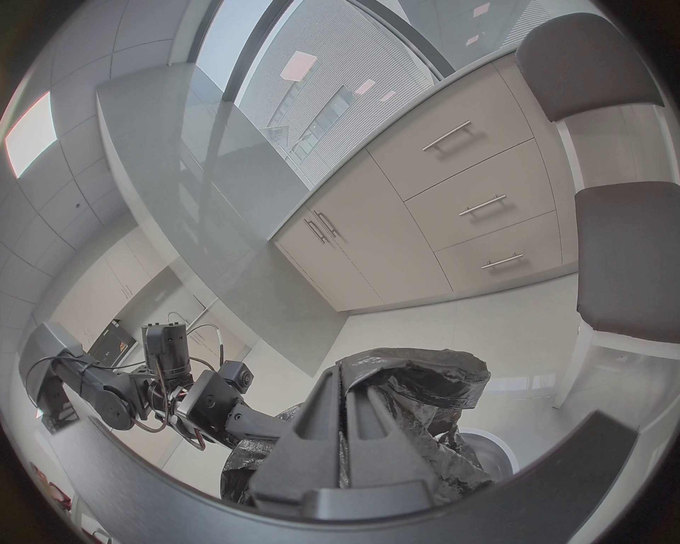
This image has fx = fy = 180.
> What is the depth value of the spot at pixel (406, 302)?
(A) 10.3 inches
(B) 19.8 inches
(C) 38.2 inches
C
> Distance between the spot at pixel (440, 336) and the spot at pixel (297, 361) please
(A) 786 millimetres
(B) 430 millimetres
A
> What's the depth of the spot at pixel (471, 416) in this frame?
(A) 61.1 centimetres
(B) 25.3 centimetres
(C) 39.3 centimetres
C
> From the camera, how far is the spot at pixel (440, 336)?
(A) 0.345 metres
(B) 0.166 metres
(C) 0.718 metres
C
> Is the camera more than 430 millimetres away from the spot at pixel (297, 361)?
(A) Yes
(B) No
A
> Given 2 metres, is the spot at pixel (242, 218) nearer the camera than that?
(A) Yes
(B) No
A
